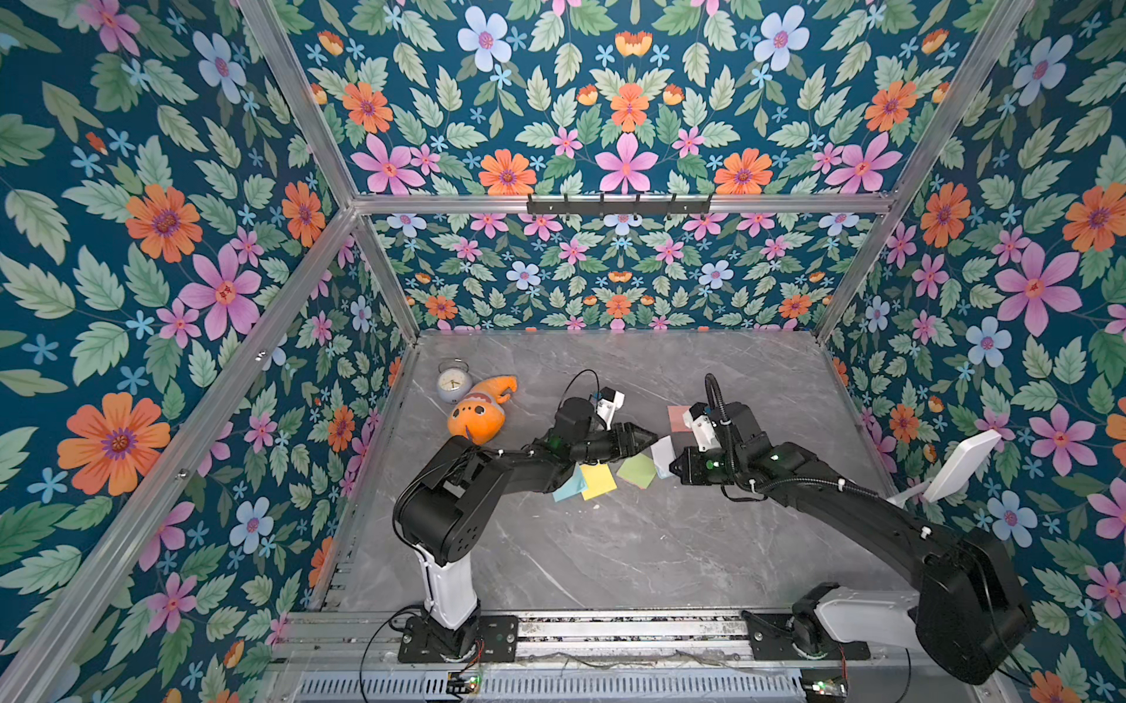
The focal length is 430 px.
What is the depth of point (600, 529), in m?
0.879
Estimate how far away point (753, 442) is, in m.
0.654
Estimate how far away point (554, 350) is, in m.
1.187
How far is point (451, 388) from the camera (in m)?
1.054
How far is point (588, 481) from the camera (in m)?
0.931
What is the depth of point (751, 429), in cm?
65.6
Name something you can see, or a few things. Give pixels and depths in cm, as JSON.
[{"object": "small white alarm clock", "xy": [455, 382], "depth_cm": 106.4}]
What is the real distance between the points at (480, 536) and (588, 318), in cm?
79.2
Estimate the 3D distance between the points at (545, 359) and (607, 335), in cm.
19.3
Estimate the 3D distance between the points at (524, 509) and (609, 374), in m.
0.407
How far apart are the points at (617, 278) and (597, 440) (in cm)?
49.9
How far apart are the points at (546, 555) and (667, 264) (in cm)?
74.1
